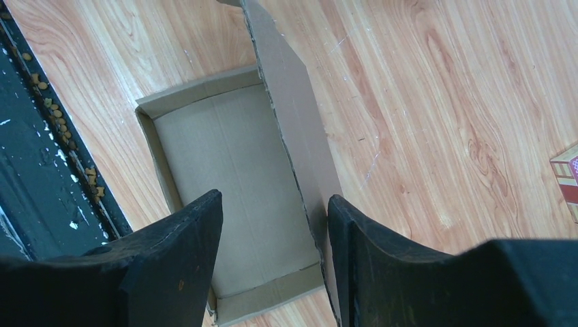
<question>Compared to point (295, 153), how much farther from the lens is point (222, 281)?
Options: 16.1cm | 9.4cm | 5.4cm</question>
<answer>16.1cm</answer>
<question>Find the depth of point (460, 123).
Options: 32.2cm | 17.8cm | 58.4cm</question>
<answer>32.2cm</answer>
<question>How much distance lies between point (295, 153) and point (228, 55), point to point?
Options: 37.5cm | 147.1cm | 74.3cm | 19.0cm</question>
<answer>19.0cm</answer>
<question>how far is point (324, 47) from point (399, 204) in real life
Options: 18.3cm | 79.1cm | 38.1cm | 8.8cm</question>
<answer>18.3cm</answer>
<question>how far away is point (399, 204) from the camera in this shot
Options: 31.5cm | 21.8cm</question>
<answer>31.5cm</answer>
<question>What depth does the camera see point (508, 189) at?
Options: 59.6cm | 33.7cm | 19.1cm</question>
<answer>33.7cm</answer>
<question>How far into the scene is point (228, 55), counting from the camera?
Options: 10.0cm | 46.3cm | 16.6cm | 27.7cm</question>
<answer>27.7cm</answer>
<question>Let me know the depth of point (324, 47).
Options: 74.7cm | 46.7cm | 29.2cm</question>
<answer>29.2cm</answer>
